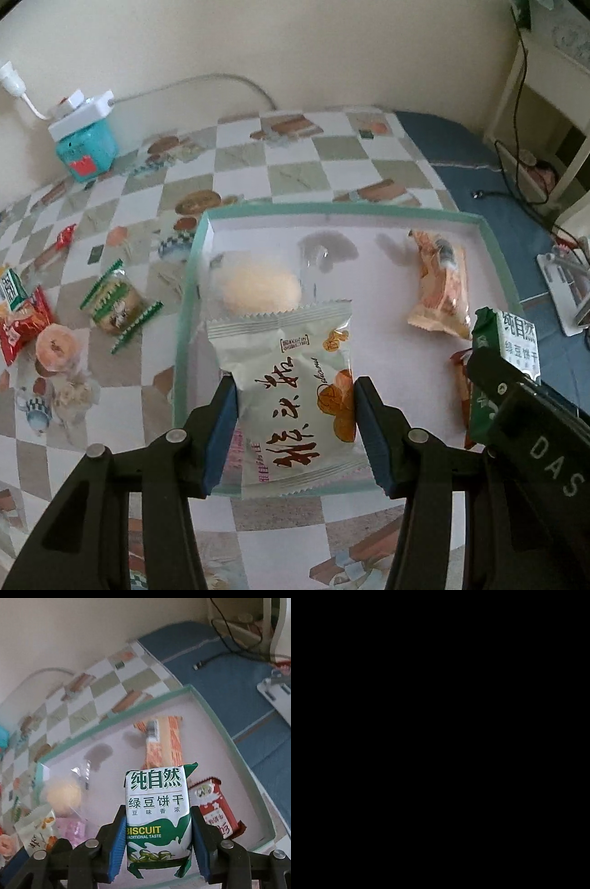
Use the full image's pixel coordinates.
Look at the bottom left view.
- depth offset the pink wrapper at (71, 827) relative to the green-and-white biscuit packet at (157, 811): 10 cm
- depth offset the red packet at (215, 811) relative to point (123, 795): -7 cm
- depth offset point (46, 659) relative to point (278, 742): 19 cm
